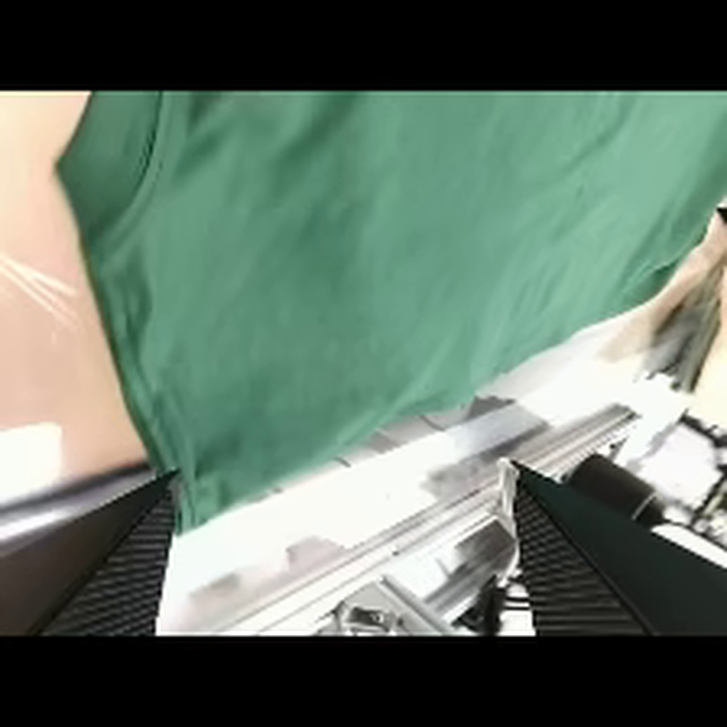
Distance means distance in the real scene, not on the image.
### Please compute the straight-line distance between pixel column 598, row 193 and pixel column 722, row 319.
Approx. 49.2 centimeters

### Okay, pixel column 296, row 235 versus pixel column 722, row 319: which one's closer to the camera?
Pixel column 296, row 235

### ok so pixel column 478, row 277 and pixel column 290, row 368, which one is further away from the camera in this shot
Pixel column 478, row 277

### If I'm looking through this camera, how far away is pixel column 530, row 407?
Approx. 63.2 centimeters

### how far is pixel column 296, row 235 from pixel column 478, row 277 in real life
Approx. 15.3 centimeters

